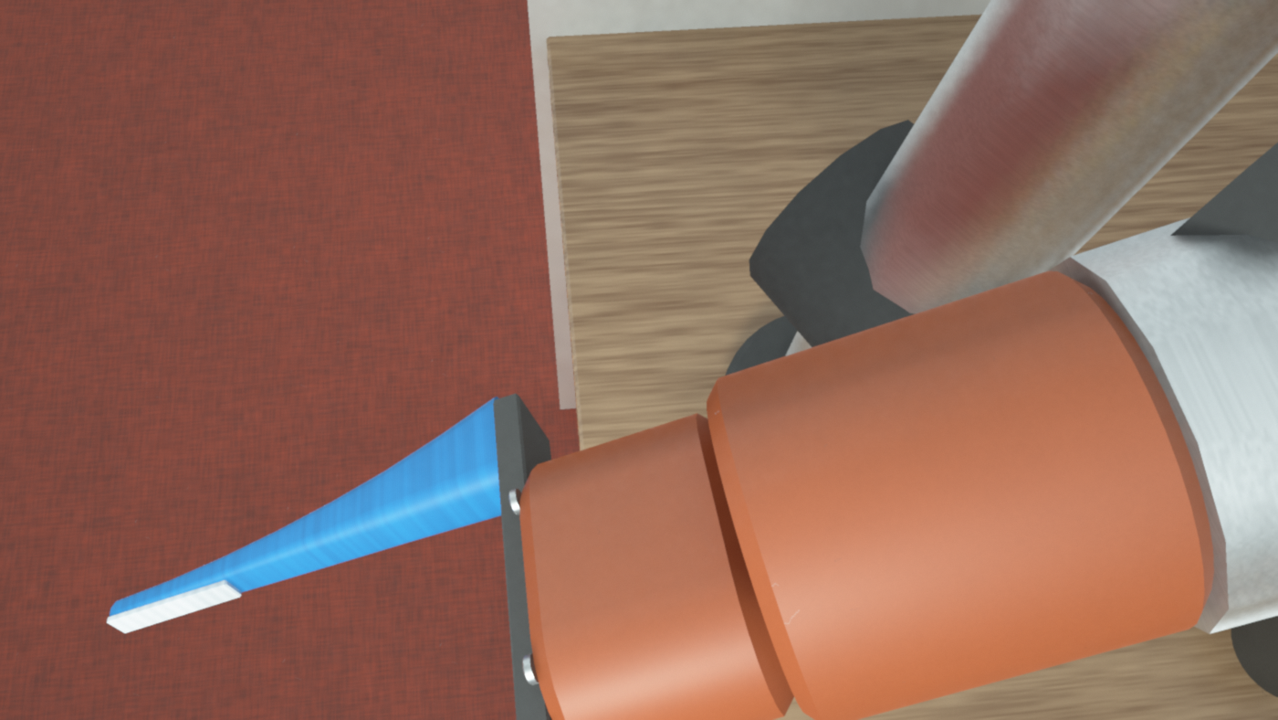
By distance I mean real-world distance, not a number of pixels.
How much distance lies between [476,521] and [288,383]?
119.0 cm

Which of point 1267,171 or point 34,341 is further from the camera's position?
point 34,341

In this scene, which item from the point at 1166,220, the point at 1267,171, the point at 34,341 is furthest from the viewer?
the point at 34,341

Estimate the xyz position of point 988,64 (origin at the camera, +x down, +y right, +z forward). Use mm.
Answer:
(-80, 95, 277)

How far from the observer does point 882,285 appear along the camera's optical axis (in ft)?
1.168

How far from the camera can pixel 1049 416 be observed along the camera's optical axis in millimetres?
151

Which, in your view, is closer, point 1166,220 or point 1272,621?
point 1272,621

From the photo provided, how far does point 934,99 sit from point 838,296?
8.3cm

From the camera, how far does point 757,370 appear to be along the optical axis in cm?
18.0

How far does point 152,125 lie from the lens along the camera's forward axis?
4.799 feet

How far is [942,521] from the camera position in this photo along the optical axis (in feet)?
0.497

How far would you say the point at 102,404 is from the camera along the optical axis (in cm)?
130.7

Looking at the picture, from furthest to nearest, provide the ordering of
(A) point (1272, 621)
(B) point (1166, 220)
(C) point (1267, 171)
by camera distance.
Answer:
(B) point (1166, 220), (A) point (1272, 621), (C) point (1267, 171)

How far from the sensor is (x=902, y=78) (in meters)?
0.651

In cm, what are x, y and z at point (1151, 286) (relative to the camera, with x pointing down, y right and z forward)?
(-1.1, 7.9, 15.7)

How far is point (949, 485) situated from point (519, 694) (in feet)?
0.263

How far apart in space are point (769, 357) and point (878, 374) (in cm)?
37.5

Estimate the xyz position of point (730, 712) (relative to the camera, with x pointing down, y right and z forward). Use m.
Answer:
(0.058, 0.015, 0.167)

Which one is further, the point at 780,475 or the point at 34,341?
the point at 34,341

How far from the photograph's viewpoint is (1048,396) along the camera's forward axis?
0.152m

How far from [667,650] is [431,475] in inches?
2.84

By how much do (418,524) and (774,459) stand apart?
0.089 meters

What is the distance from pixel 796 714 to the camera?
505mm
